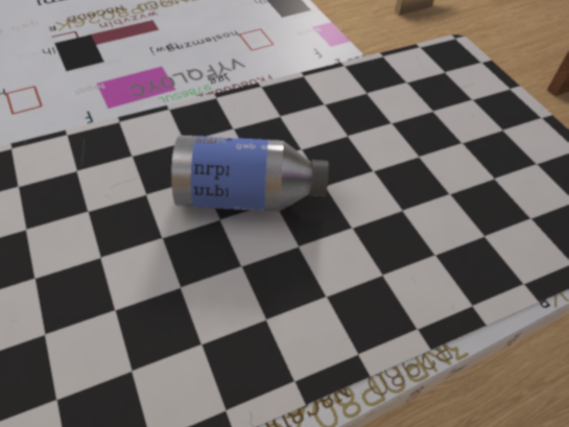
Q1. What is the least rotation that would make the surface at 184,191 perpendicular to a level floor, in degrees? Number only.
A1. 14

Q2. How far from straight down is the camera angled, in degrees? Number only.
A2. 38

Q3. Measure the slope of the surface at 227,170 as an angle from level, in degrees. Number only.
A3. 38

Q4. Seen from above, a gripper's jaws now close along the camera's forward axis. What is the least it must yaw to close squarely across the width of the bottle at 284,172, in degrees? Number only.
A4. 2

